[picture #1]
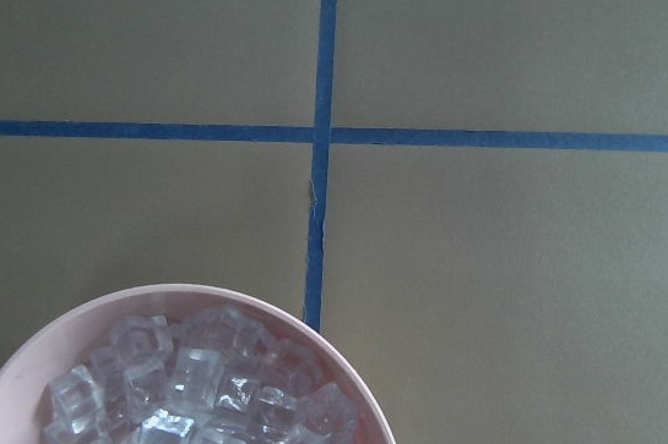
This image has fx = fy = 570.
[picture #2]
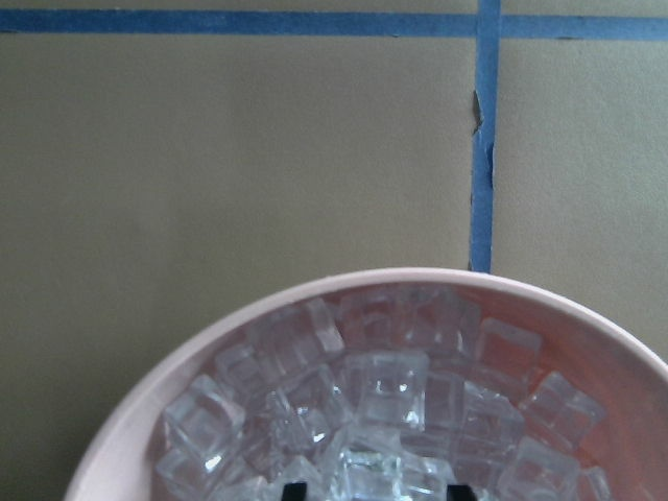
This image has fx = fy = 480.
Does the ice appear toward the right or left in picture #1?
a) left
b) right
a) left
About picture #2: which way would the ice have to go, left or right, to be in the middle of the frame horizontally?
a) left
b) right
a) left
